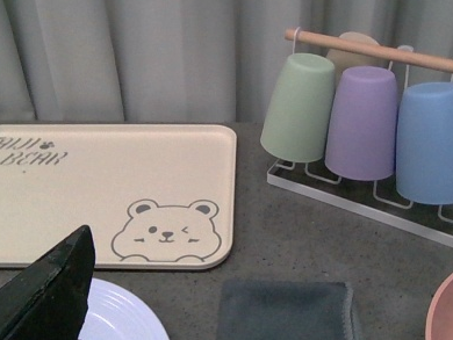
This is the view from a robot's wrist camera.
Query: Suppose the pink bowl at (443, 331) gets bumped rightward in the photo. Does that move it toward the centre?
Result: no
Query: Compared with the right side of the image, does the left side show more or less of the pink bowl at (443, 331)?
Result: less
